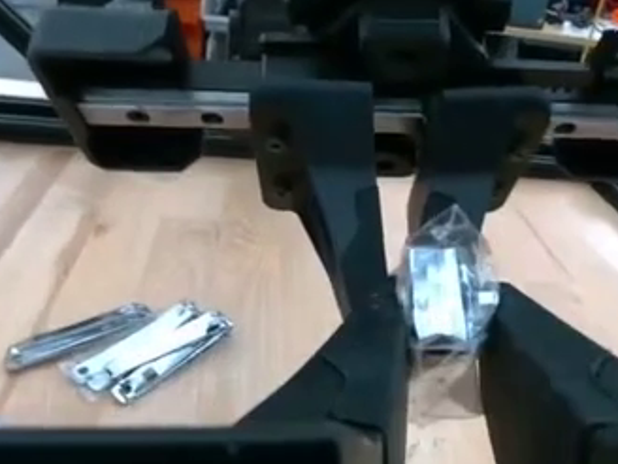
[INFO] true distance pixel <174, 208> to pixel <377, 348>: 18 in
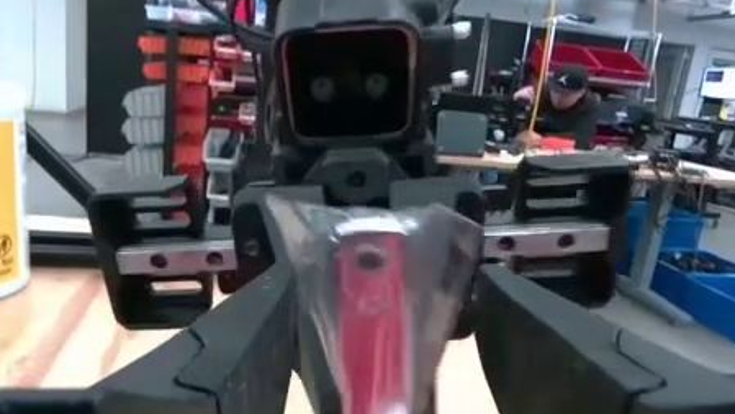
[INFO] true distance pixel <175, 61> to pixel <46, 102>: 120 in
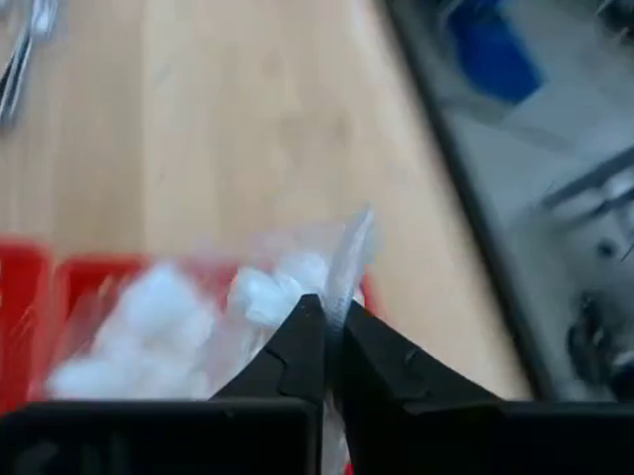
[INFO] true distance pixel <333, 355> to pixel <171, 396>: 3 in
